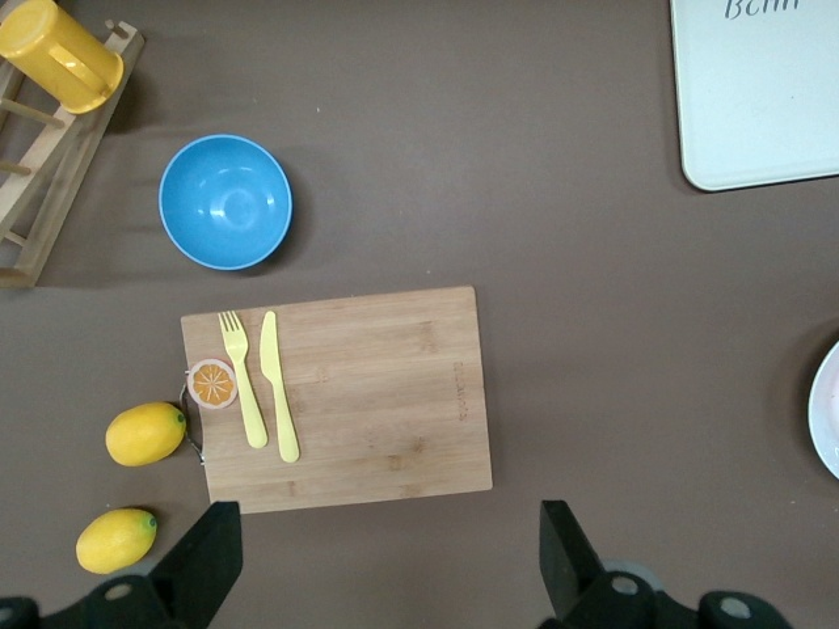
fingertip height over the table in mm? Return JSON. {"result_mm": 420}
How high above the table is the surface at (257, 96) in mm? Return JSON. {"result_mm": 0}
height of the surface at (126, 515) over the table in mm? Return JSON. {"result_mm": 33}
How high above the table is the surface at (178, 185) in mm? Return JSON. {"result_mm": 41}
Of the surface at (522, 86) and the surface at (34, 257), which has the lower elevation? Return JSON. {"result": "surface at (522, 86)"}
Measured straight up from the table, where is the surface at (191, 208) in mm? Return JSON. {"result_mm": 27}
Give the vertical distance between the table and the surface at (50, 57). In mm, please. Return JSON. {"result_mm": 112}
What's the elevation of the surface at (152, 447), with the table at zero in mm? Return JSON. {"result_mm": 55}
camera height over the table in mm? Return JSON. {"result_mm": 577}
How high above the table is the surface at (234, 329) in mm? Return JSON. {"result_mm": 17}
